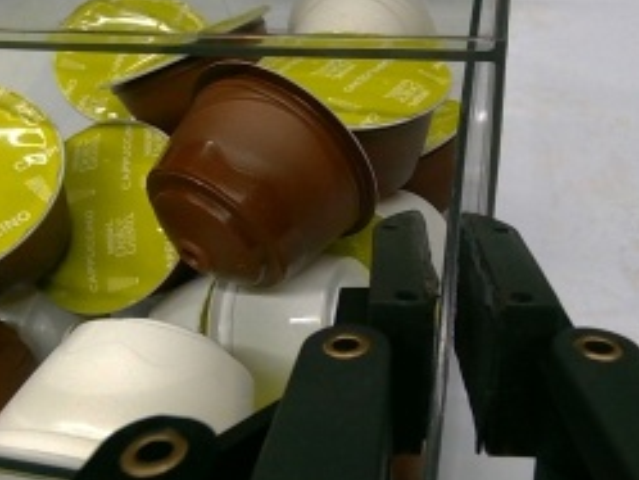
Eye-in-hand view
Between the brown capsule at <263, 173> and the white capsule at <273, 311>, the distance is 3.6 cm.
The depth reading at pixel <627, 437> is 5.2 cm.
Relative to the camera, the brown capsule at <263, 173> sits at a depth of 10.1 cm.
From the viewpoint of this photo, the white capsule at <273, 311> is 12.5 cm away.
